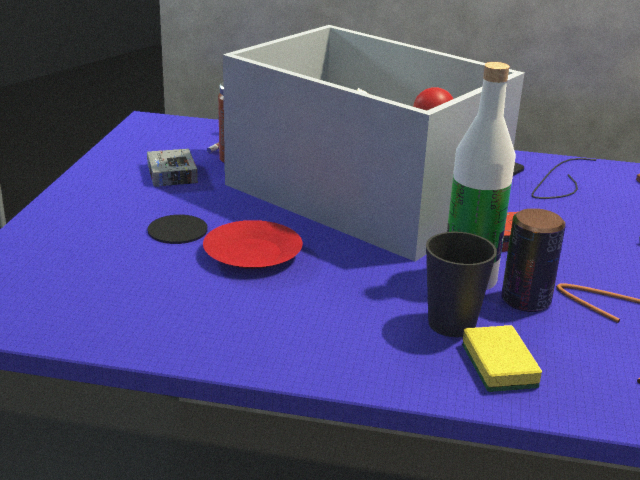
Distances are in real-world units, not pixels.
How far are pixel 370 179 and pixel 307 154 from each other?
11.8 centimetres

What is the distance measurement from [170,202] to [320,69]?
36.7cm

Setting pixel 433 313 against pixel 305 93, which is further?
pixel 305 93

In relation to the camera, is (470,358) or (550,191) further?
(550,191)

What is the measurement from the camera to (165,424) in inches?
89.95

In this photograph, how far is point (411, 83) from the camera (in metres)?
1.483

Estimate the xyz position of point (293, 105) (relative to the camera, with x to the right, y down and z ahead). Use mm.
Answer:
(-39, -199, 1327)

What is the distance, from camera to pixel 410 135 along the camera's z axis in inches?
47.56

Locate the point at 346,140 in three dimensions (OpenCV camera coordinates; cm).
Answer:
(3.8, -14.2, 128.4)

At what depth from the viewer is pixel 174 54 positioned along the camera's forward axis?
6.329 feet

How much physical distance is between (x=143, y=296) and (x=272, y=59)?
0.492m

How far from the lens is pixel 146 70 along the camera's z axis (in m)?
4.857

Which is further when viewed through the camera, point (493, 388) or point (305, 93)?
point (305, 93)

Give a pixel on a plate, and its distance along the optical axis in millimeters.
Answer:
(252, 244), 1300 millimeters

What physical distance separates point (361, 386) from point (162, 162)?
0.641 metres

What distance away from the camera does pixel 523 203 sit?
1465 millimetres

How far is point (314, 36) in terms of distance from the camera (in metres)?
1.527

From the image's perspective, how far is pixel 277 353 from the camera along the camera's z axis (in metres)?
1.069
